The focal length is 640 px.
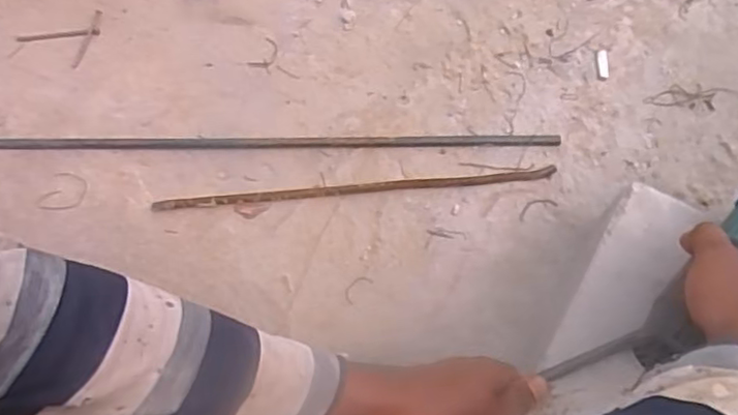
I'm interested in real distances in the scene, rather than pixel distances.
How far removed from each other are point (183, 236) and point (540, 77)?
43.0 centimetres

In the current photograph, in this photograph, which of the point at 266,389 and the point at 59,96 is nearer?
the point at 266,389

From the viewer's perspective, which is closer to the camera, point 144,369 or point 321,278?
point 144,369

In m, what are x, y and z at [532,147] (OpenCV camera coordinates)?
(0.177, -0.065, 0.687)

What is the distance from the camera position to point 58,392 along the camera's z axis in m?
0.331

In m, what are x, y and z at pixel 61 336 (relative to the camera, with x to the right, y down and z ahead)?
(-0.159, 0.067, 0.334)

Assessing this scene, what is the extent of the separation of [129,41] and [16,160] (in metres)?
0.188

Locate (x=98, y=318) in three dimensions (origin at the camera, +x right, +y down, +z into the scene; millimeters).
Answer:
(-142, 58, 340)

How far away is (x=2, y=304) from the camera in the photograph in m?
0.317

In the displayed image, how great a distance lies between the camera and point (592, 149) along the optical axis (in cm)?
68.7

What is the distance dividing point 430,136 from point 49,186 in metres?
0.417

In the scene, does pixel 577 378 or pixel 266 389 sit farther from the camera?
pixel 577 378

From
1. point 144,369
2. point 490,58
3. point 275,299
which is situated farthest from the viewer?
point 490,58

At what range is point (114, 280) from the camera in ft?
1.196

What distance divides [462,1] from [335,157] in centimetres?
25.4

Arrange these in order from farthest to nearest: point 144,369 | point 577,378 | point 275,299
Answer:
point 275,299 > point 577,378 > point 144,369

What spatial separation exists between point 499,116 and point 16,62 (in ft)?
1.865

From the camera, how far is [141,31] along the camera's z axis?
0.766m

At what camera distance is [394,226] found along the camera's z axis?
0.665 m

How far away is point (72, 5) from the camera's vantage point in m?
0.777

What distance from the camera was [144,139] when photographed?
0.706 meters

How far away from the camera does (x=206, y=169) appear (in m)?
0.695
